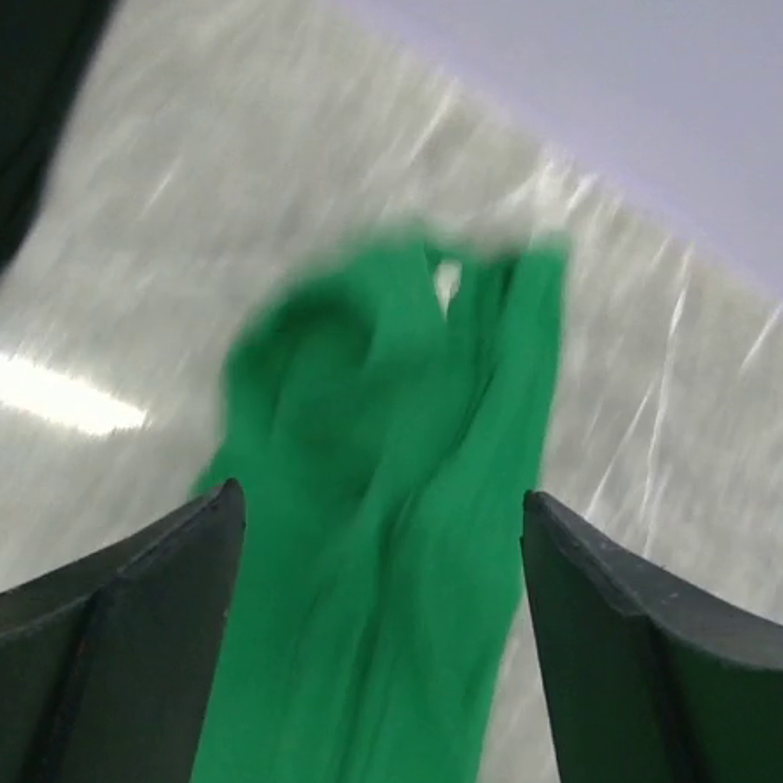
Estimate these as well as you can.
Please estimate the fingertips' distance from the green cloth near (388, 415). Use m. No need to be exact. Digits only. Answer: 0.21
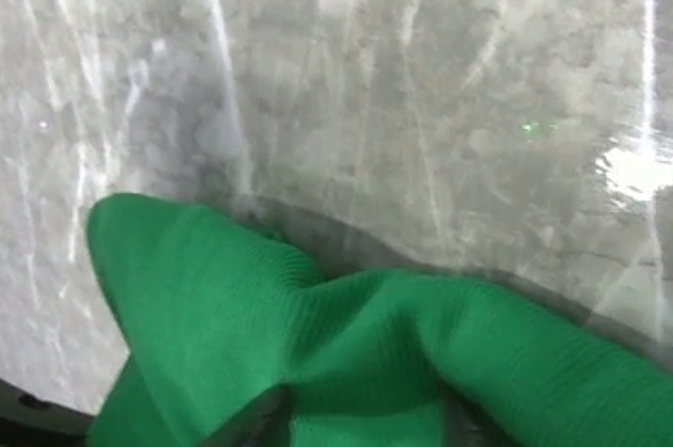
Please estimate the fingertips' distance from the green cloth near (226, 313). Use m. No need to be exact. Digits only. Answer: 0.04
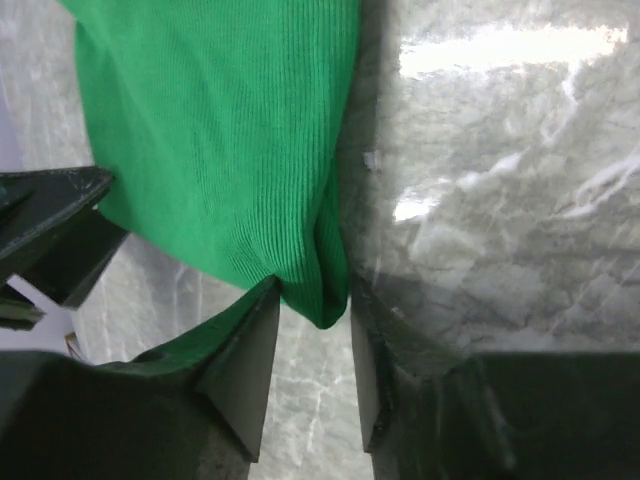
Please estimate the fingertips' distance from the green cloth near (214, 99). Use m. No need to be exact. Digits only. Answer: 0.08
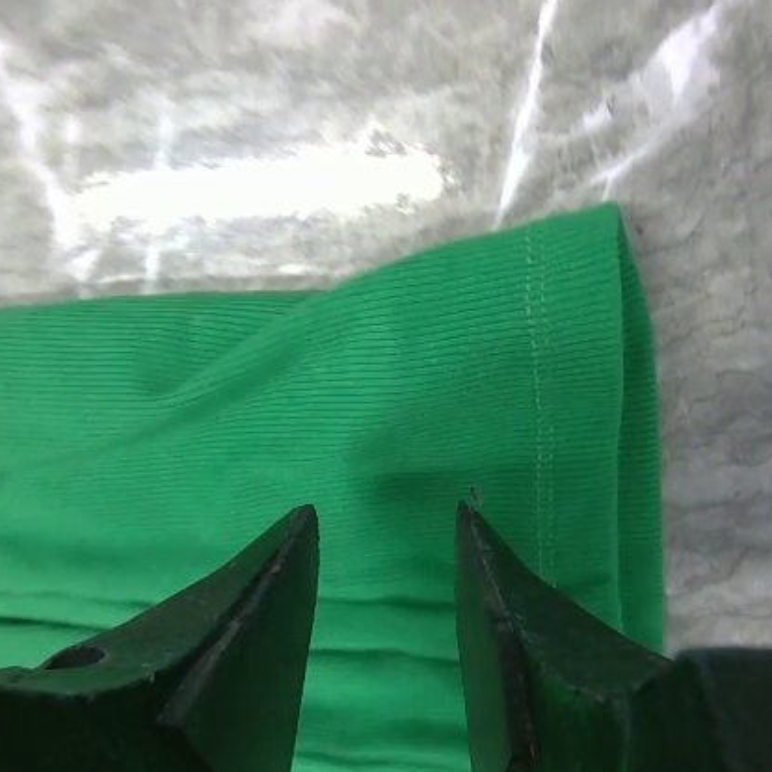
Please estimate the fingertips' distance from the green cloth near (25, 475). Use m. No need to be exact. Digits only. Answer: 0.11
